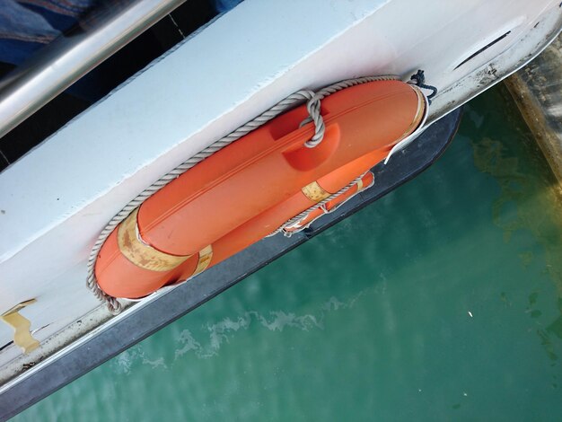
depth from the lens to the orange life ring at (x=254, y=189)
approximately 116.6 cm
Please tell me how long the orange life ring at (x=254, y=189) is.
approximately 71.0 cm
